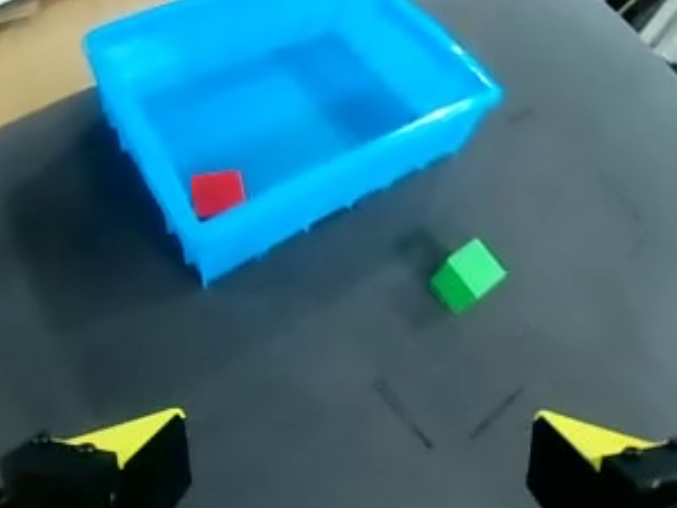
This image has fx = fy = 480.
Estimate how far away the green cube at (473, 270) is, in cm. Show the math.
True span ≈ 4.3 cm
Edges: (439, 299), (493, 254)
Apparent span = √((493 - 439)² + (299 - 254)²) = 70 px
Distance = focal length · true span / apparent span = 480 · 4.3 / 70 = 29.5 cm
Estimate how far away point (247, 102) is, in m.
0.325
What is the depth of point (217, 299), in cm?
26.2
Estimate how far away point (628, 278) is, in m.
0.351
